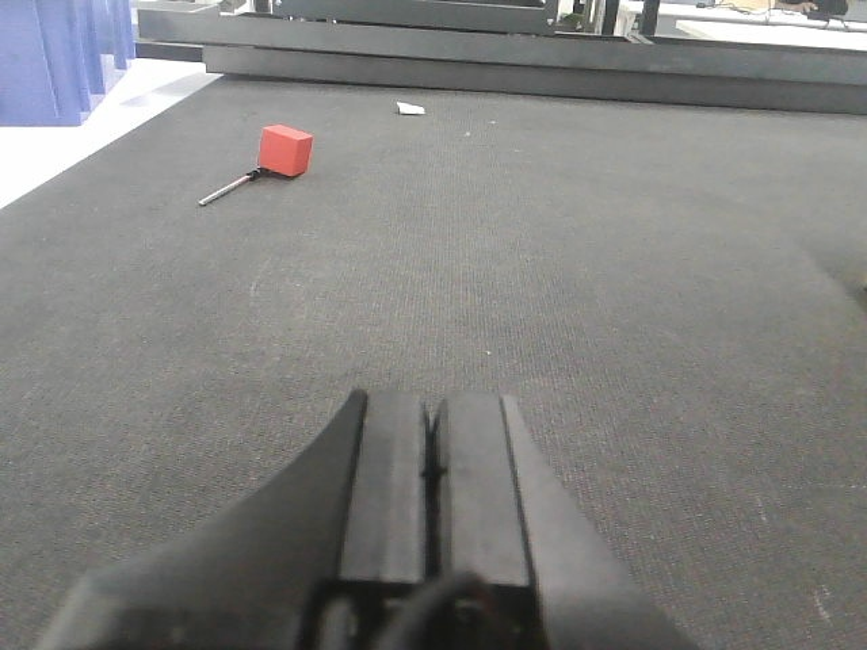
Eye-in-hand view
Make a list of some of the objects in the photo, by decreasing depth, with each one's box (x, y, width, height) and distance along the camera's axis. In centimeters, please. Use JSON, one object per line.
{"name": "small white object", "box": [397, 102, 28, 13], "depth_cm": 83.9}
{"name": "blue plastic bin", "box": [0, 0, 134, 126], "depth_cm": 76.3}
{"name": "red cube", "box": [259, 125, 54, 51], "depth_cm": 59.3}

